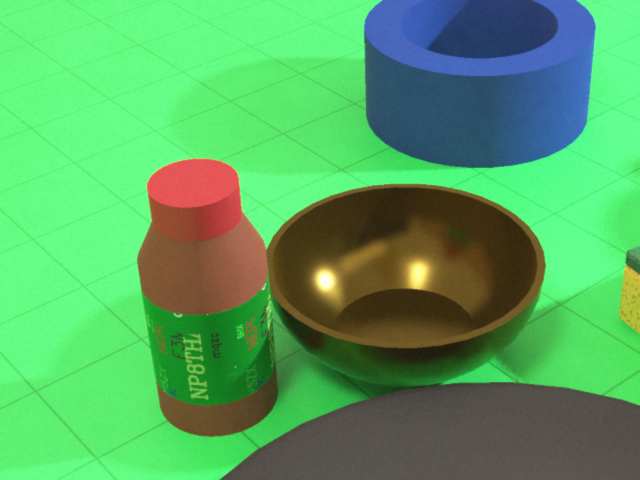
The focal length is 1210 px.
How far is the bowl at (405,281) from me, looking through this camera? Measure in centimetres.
Roughly 48.8 centimetres from the viewpoint.
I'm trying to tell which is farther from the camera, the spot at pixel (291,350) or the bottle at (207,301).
The spot at pixel (291,350) is farther.
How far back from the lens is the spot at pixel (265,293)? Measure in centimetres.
Close to 41.1 centimetres.
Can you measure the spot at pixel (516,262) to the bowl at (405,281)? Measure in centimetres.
Looks like 4.9 centimetres.
